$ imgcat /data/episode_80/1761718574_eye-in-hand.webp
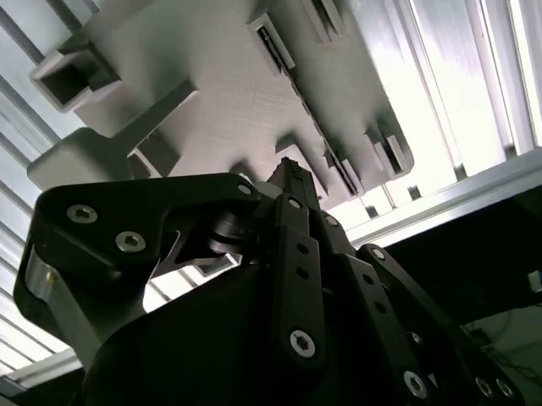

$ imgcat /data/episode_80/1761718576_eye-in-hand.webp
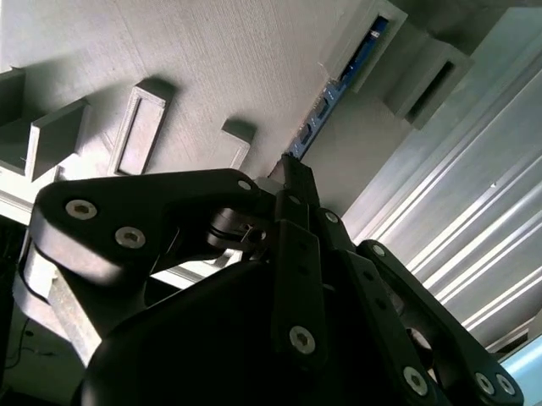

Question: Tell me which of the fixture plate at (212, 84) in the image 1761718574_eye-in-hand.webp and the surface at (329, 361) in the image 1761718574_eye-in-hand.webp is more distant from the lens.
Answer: the fixture plate at (212, 84) in the image 1761718574_eye-in-hand.webp

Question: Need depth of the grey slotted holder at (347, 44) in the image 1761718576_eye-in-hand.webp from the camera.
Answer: approx. 13.7 cm

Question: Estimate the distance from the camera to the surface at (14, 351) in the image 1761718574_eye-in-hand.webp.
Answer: approx. 43.4 cm

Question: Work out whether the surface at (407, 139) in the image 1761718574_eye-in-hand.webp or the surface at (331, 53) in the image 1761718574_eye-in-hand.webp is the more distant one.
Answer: the surface at (407, 139) in the image 1761718574_eye-in-hand.webp

